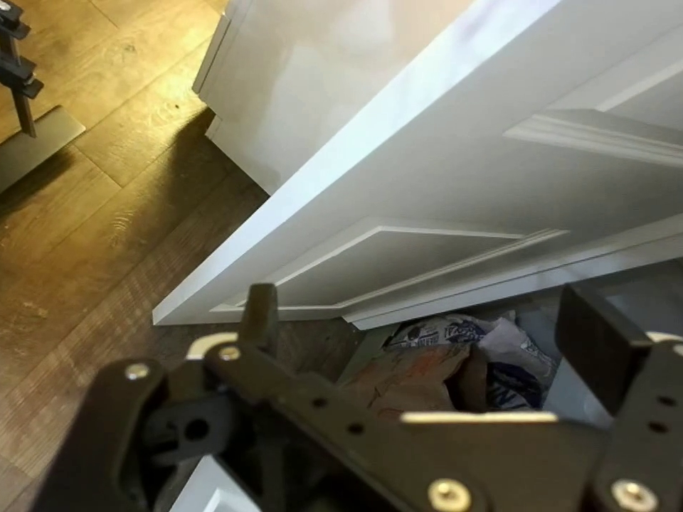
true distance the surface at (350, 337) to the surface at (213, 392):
4.3 feet
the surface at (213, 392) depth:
0.4 feet
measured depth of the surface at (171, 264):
4.1 feet
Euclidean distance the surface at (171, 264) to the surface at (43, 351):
1.1 feet
